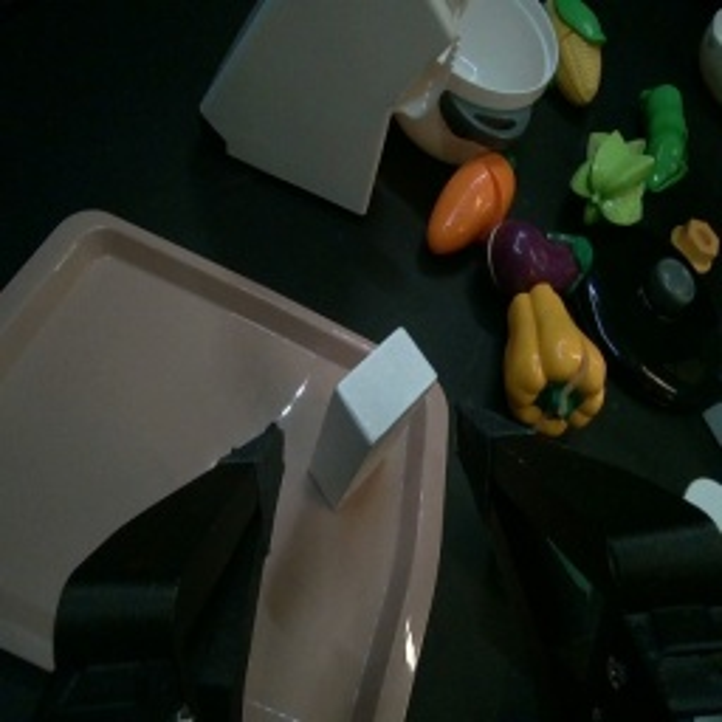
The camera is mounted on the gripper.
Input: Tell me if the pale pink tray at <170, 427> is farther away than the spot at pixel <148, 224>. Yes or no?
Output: no
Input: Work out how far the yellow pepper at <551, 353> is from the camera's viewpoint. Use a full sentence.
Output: The camera sees the yellow pepper at <551, 353> at a depth of 22.4 cm.
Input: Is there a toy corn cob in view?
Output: Yes, near the top.
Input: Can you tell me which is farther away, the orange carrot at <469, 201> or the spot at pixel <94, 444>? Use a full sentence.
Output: Measured from the camera, the farther of the orange carrot at <469, 201> and the spot at pixel <94, 444> is the orange carrot at <469, 201>.
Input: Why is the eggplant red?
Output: The eggplant isn't red; it's purple.
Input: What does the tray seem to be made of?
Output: It seems to be made of smooth, glossy plastic.
